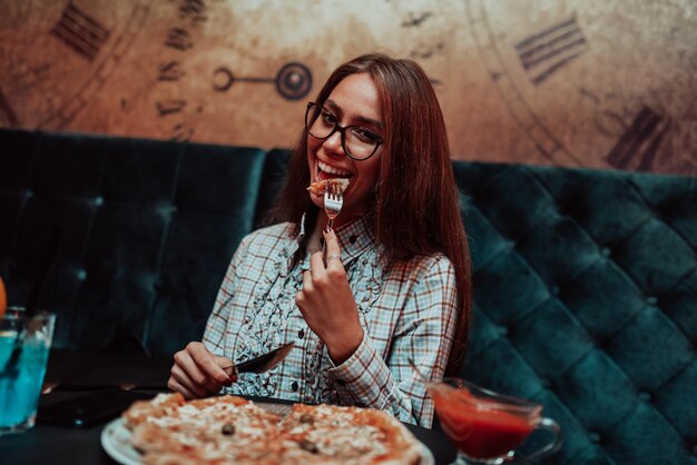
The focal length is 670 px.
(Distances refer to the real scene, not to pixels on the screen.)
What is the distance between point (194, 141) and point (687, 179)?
1.82 m

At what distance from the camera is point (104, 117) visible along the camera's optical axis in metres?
2.84

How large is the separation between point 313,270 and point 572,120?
4.63 feet

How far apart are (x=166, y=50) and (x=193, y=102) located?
0.26 metres

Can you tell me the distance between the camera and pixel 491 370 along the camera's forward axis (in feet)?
7.09

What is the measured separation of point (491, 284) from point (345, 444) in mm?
1372

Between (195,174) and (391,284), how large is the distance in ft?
3.79

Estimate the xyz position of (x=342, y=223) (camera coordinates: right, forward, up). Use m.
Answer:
(-0.02, 1.78, 0.03)

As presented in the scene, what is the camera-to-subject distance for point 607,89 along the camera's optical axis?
2348 millimetres

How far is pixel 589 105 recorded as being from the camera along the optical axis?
7.75ft

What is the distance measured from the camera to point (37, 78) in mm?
2900

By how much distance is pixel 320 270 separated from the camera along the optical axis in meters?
1.37

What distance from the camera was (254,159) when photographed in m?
2.46

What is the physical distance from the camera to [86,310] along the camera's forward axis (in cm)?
251

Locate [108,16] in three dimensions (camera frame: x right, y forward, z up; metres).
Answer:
(-1.02, 2.84, 0.92)

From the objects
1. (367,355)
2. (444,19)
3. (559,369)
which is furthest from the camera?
(444,19)

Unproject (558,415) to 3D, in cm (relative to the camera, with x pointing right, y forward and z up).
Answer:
(65, 208, -57)

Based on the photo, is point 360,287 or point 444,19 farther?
point 444,19

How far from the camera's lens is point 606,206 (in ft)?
7.00

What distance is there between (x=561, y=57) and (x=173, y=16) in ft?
5.13

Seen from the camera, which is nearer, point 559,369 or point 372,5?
point 559,369

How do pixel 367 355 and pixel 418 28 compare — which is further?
pixel 418 28

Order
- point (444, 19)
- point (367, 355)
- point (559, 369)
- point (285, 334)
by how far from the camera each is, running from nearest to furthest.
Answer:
point (367, 355)
point (285, 334)
point (559, 369)
point (444, 19)
